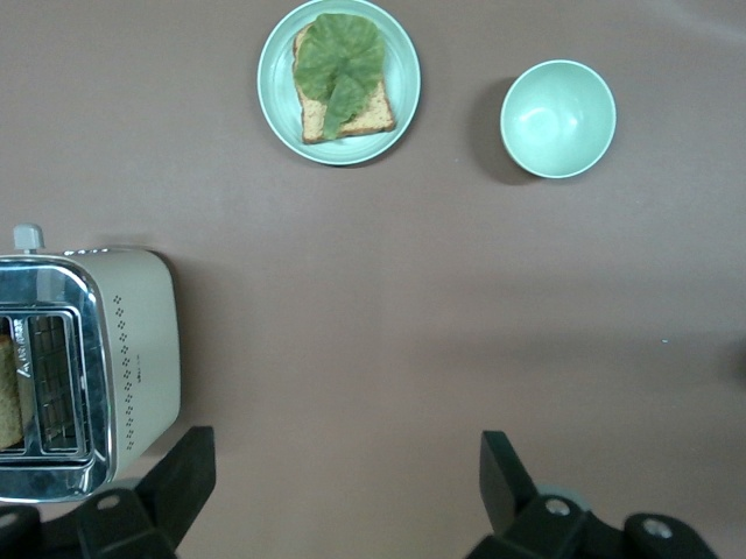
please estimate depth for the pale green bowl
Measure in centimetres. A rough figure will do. About 57 cm.
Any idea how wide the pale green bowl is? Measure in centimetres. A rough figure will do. About 13 cm.
